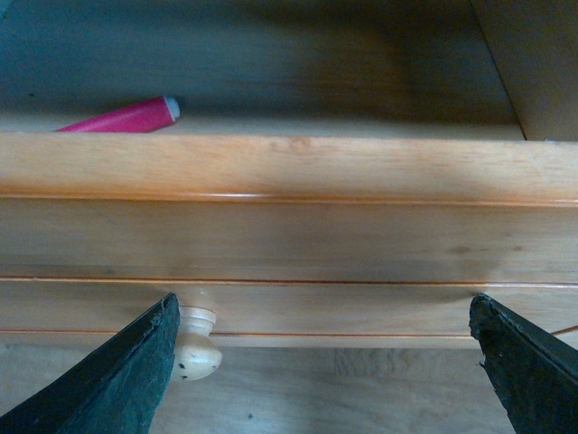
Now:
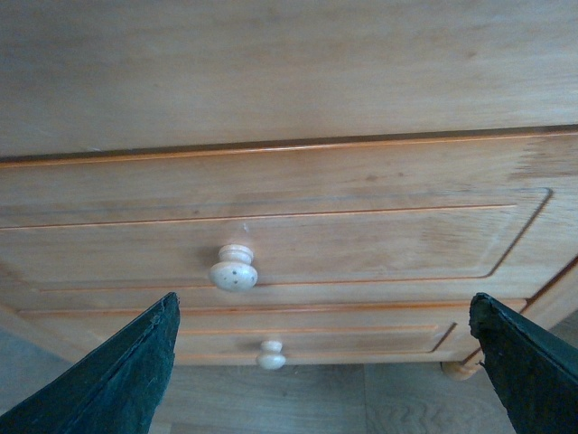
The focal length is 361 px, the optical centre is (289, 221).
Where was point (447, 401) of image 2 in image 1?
hidden
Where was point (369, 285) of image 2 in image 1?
hidden
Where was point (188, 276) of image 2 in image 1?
hidden
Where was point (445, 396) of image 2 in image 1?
hidden
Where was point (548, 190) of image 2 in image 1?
out of view
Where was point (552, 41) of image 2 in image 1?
out of view
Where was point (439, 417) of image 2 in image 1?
[405, 351]
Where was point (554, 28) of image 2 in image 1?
out of view
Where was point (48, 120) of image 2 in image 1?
out of view
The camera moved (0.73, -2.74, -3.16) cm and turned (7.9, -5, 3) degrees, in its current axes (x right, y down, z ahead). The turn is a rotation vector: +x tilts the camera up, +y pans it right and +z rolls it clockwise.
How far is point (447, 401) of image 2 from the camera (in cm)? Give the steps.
Same point in image 1: hidden, so can't triangulate
Depth by eye ≈ 43.1 cm
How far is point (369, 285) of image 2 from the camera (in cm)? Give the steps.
Same point in image 1: hidden, so can't triangulate
Depth by eye ≈ 21.7 cm
